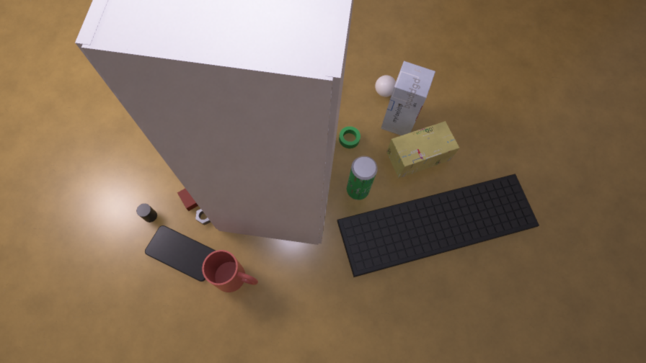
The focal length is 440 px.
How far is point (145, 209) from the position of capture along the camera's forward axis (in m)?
0.93

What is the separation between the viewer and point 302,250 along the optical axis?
37.68 inches

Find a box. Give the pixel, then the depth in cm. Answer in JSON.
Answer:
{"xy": [422, 149], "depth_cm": 97.6}

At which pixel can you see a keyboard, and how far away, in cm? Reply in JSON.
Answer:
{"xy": [435, 224], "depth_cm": 97.0}

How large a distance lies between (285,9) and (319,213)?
40.2 centimetres

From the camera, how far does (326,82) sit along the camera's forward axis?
15.05 inches

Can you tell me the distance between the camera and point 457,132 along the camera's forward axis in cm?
107.3

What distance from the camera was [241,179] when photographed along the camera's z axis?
64.1cm

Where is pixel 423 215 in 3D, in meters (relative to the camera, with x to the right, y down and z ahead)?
(0.224, 0.076, 0.976)

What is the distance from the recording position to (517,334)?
2.975 ft

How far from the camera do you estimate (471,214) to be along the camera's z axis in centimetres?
98.1

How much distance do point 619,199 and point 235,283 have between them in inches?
35.13

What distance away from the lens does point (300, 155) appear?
1.747ft

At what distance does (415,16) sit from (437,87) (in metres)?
0.23

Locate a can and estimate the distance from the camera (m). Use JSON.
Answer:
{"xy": [361, 177], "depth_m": 0.880}

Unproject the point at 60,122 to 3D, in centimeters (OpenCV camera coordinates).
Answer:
(-62.8, -14.1, 105.1)

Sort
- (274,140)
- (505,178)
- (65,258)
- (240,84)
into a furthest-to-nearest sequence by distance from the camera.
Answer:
(505,178) > (65,258) > (274,140) > (240,84)

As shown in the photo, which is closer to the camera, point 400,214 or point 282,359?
point 282,359

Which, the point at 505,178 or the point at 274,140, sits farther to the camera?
the point at 505,178

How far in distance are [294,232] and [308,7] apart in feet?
1.82
